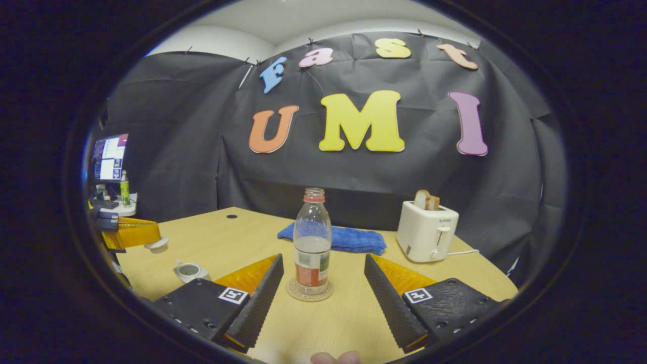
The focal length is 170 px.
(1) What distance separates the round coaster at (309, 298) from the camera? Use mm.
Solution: 236 mm
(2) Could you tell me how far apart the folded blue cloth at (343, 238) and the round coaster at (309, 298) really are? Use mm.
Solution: 294 mm
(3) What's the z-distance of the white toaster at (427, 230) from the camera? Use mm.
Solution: 335 mm
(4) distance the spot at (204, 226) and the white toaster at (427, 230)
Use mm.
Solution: 793 mm
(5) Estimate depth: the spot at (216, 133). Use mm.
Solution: 1034 mm
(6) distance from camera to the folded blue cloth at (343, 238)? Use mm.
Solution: 512 mm
